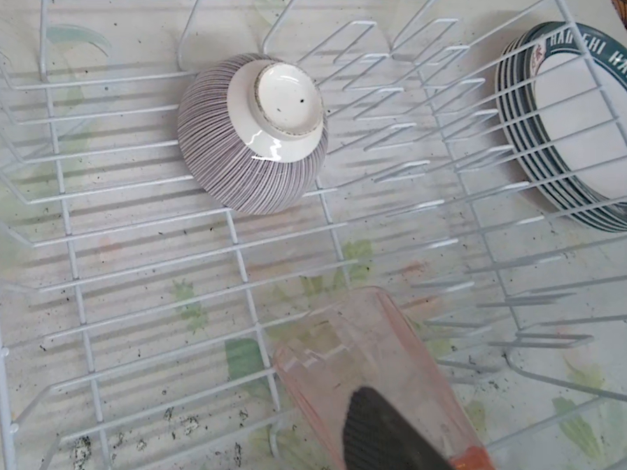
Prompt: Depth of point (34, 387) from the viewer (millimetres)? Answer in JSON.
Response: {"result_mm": 263}

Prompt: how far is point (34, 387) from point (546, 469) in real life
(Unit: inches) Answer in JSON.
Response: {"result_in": 15.6}

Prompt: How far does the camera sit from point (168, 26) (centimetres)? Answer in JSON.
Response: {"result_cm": 35.8}

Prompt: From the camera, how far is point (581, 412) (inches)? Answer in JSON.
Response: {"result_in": 18.7}

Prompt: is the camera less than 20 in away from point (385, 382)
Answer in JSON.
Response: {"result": true}

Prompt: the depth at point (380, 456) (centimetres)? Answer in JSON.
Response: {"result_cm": 9.8}

